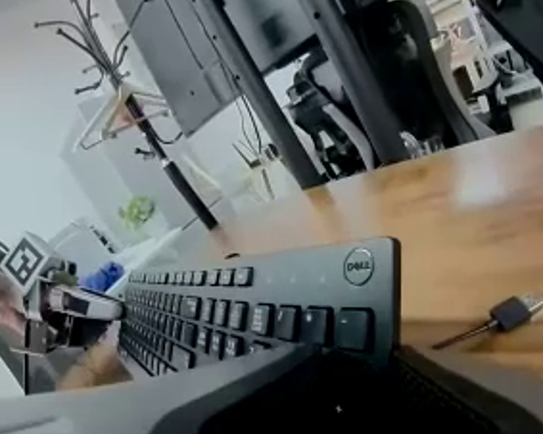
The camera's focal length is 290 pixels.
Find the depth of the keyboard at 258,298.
138 millimetres

